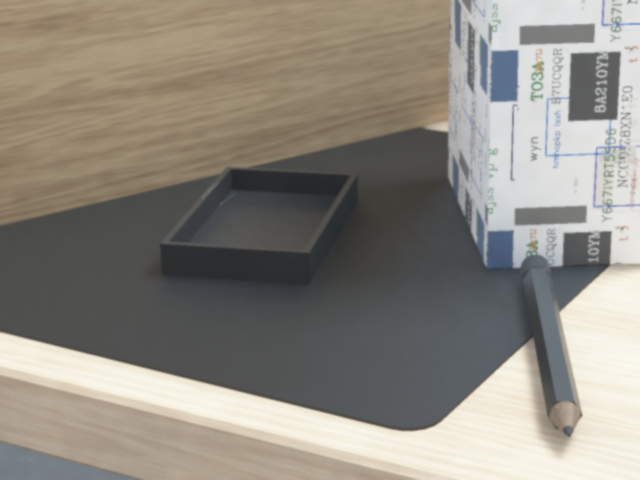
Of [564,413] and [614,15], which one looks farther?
[614,15]

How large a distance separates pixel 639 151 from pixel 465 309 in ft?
0.290

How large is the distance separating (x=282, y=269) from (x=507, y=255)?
0.274 ft

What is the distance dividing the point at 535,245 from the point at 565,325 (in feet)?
0.166

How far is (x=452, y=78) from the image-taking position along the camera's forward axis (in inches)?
26.08

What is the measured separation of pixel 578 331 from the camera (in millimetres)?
538

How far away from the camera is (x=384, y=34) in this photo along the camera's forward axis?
73.4 cm

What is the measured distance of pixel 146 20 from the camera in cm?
65.7

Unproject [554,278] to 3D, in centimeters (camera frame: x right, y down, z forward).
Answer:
(8.6, 1.4, 57.9)

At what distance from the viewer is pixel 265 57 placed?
69.7 cm

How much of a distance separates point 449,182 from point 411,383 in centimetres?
19.8

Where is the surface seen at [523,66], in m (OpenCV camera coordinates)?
(0.072, -0.061, 0.561)

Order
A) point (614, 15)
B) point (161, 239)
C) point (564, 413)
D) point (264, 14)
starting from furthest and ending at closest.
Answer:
point (264, 14)
point (161, 239)
point (614, 15)
point (564, 413)

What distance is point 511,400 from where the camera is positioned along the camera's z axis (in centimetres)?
49.0

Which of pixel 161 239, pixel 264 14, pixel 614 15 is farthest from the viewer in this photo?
pixel 264 14

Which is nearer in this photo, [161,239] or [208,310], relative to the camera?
[208,310]

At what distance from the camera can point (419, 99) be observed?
0.757 meters

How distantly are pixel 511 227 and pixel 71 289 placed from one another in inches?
6.40

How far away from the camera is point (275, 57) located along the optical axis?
0.701 metres

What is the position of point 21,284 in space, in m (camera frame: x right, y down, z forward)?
(-0.110, 0.016, 0.583)

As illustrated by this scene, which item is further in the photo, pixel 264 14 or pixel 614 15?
pixel 264 14

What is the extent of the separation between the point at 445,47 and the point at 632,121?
201 mm

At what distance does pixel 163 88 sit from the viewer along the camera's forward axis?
671mm
